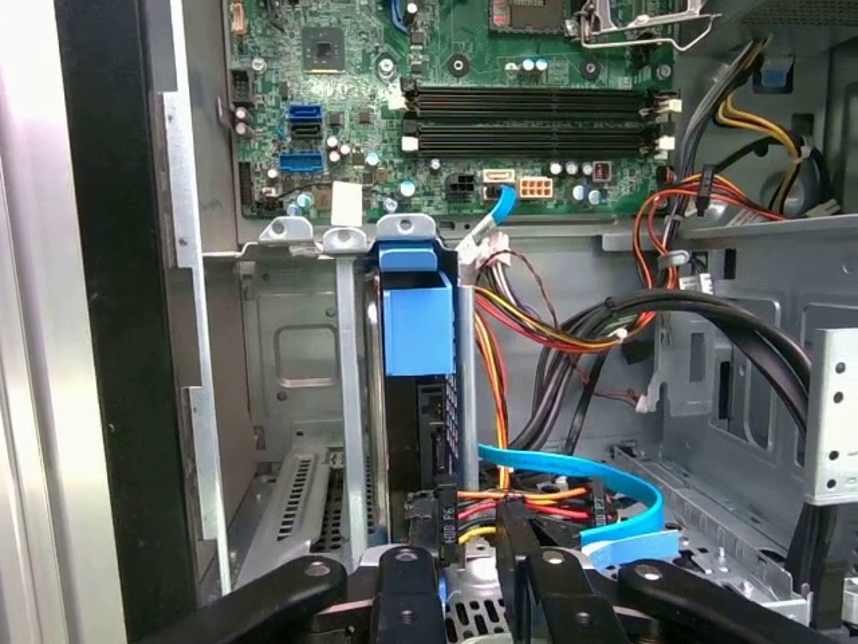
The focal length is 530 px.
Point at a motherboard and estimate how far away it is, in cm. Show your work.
Pixel: (431, 103)
Opposite edges: (232, 112), (675, 112)
Span in pixels = 675 − 232 = 443 px
True span ≈ 24.3 cm
Distance = focal length × true span / span in pixels = 530 × 24.3 / 443 = 29.1 cm
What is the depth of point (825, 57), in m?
0.33
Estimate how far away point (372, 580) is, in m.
0.11
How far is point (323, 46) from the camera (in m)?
0.28
